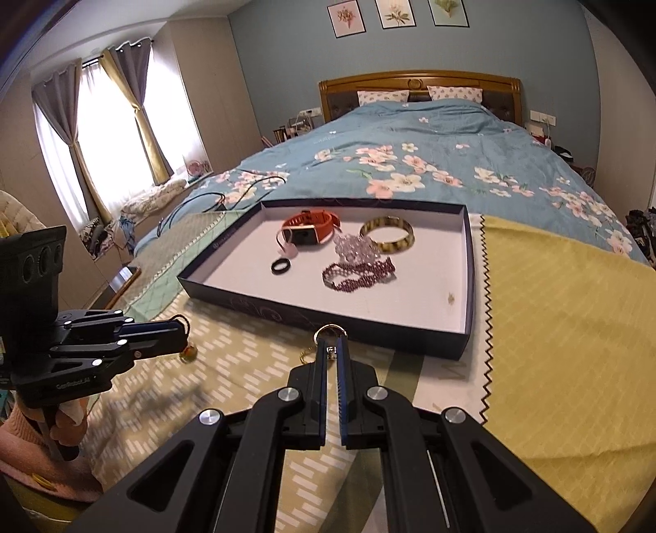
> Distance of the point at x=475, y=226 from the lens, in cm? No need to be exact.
26 cm
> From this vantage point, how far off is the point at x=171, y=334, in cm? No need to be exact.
15 cm
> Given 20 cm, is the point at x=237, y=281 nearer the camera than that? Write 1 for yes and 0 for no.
0
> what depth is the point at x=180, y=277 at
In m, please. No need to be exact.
0.26 m
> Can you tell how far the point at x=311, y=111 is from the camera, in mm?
2152 mm
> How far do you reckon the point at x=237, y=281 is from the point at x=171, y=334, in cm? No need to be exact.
14 cm
